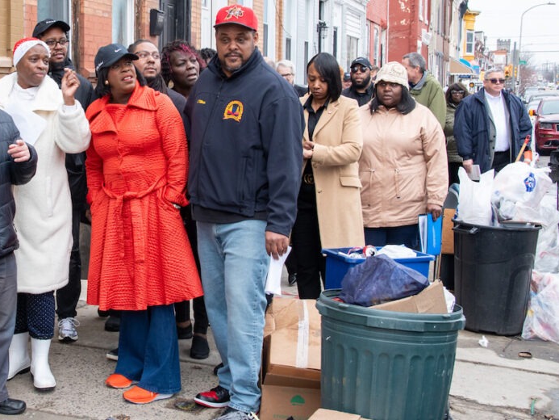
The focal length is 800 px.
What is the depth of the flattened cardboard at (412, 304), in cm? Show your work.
Edges: (373, 308), (440, 281)
True size ≈ 34.1 cm
Size in the image = √((440 - 373)² + (308 - 281)²) = 72 px
Depth = focal length × true size / size in the image = 800 × 34.1 / 72 = 378.9 cm
